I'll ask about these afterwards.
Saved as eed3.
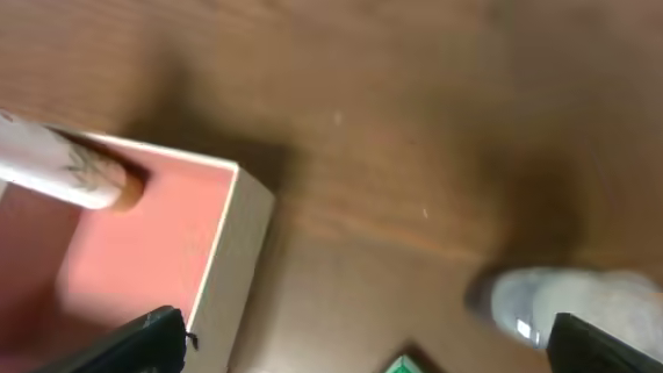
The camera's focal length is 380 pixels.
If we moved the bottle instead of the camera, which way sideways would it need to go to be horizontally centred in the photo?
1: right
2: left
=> 1: right
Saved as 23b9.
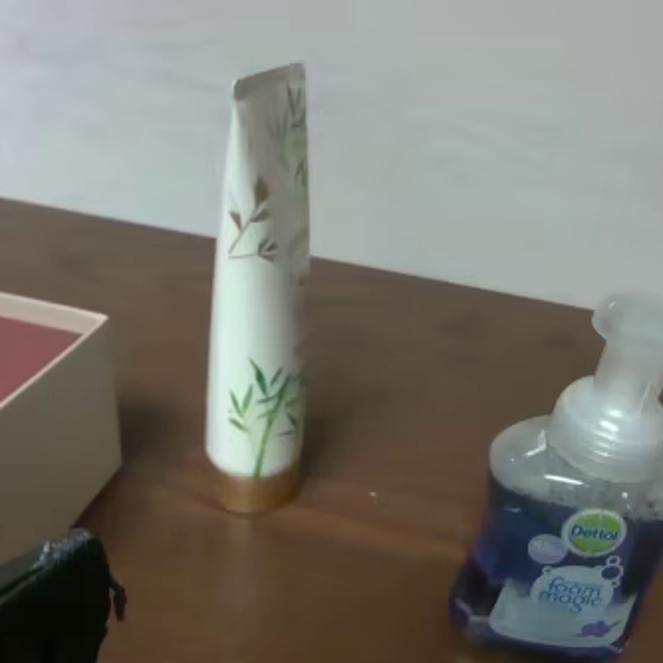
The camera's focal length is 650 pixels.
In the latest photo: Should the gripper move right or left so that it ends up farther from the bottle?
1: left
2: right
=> 1: left
